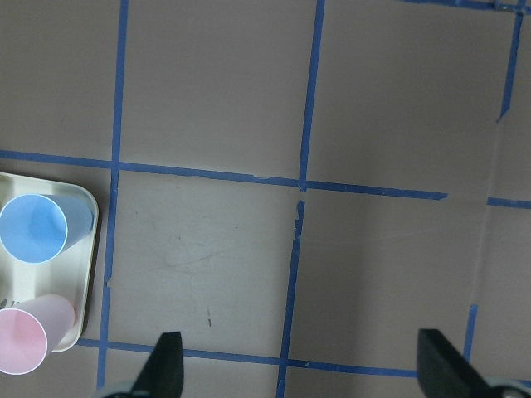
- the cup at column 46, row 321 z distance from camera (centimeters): 44
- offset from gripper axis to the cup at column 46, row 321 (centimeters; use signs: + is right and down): (-27, 11)
